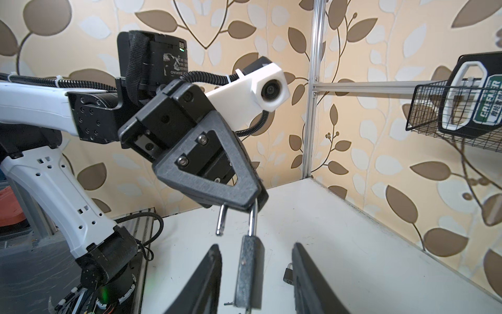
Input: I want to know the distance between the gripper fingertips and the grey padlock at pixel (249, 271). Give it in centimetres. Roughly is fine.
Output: 1
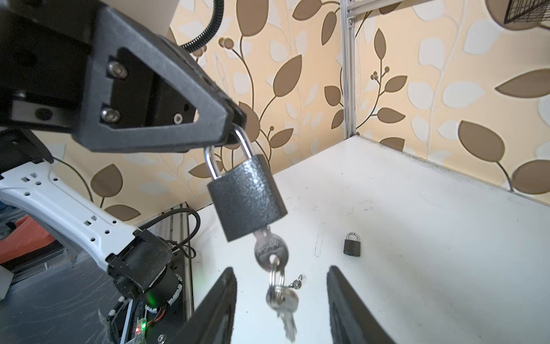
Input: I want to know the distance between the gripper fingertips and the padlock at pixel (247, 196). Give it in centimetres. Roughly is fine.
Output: 4
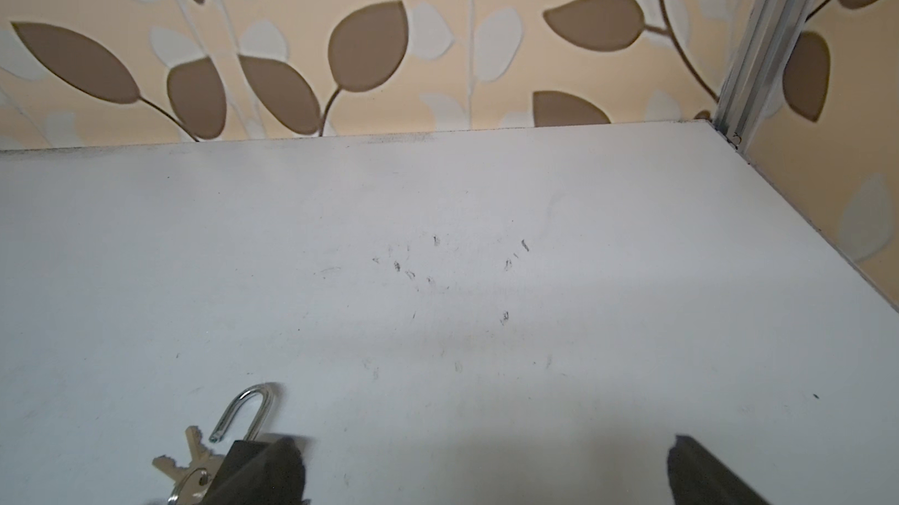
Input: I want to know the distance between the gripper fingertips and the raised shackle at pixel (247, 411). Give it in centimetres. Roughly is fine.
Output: 17
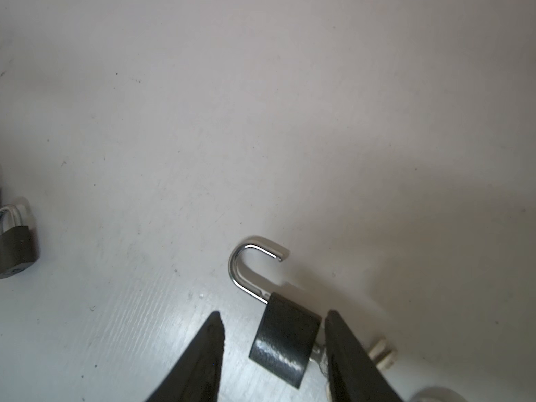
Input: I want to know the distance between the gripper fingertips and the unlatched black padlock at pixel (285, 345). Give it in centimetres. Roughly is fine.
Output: 3
